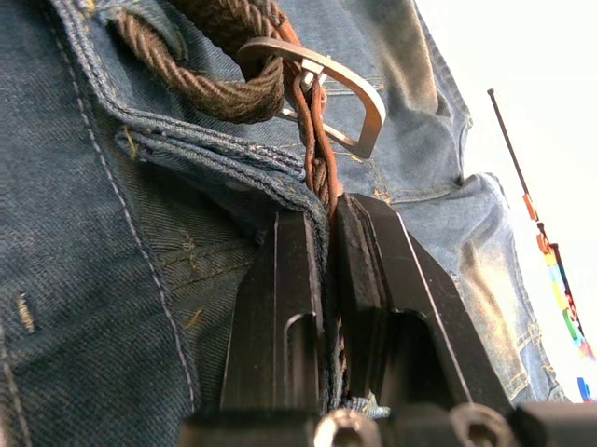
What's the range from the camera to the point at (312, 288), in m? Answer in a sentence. The point at (312, 288) lies at roughly 0.063 m from the camera.
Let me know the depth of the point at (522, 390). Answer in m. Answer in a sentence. The point at (522, 390) lies at roughly 0.266 m from the camera.
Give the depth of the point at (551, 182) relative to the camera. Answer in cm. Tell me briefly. The point at (551, 182) is at a depth of 55.1 cm.
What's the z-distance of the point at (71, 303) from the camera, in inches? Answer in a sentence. The distance between the lens and the point at (71, 303) is 3.4 in.
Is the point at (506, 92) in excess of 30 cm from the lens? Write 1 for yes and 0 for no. 1
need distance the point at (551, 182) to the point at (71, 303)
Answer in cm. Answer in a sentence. As the crow flies, the point at (551, 182) to the point at (71, 303) is 64.6 cm.
